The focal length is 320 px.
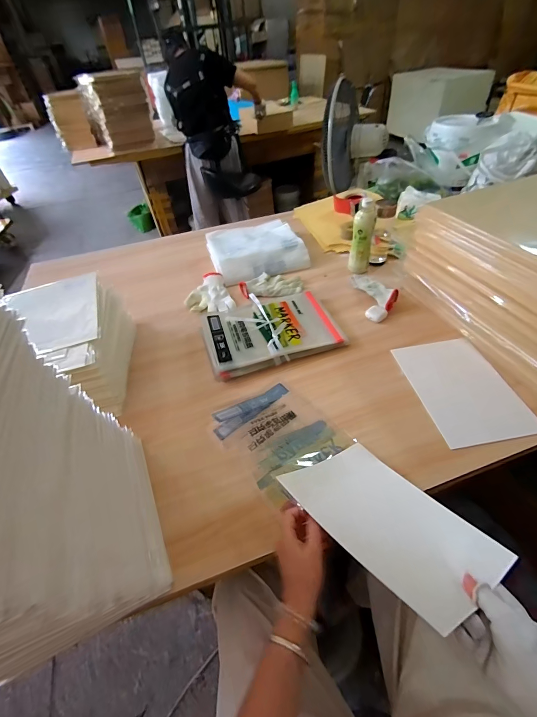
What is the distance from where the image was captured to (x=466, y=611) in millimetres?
354

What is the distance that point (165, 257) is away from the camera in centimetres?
120.8

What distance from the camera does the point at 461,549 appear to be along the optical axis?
419 mm

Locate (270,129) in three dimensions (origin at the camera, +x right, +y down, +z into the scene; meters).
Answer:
(0.017, -1.663, 2.296)

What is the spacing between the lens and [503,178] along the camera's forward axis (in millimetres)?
1092

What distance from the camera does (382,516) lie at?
45.8 cm

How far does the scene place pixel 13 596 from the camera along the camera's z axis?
0.22 m

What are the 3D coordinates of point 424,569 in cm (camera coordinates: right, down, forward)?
(19.8, 26.7, 40.0)

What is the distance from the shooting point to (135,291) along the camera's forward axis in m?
1.02

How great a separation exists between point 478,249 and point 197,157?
6.013 ft

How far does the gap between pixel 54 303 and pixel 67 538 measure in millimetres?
605

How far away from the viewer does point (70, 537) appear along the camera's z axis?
1.011 feet

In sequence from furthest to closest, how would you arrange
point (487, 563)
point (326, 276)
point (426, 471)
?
1. point (326, 276)
2. point (426, 471)
3. point (487, 563)

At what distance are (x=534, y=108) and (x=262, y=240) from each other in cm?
192.2

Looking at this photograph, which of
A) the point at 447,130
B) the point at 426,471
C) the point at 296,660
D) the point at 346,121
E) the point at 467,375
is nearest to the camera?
the point at 296,660

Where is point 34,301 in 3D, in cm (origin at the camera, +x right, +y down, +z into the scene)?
(-54.4, -13.3, 73.5)

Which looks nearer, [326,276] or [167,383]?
[167,383]

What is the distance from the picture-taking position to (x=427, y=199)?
1132 mm

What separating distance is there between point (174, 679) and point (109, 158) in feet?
8.80

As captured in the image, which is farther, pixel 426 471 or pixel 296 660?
pixel 426 471

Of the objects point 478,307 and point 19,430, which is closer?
point 19,430

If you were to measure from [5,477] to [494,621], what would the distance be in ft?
1.66

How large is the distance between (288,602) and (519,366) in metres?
0.63
